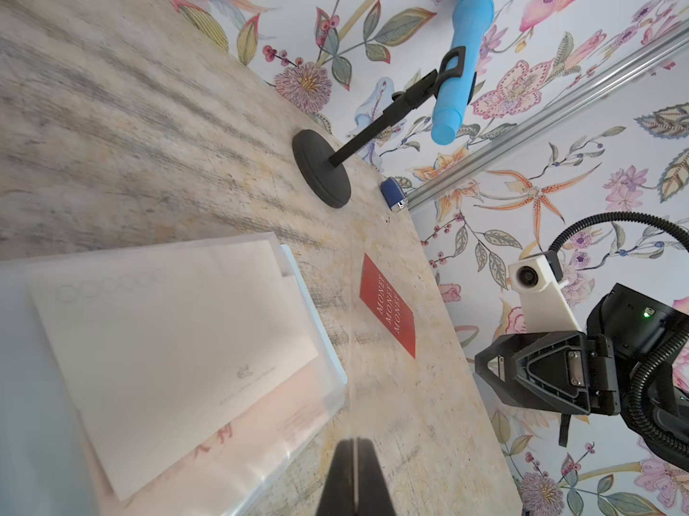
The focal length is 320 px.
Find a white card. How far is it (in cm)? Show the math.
Position in the image: (177, 334)
Opposite edges: (66, 387), (284, 286)
Size in the image = √((284 - 66)² + (387 - 286)²) = 240 px
Physical size ≈ 13.5 cm
Depth = focal length · physical size / size in the image = 320 · 13.5 / 240 = 18.0 cm
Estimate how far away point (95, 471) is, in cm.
12.3
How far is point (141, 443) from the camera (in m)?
0.14
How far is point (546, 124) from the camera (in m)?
0.72
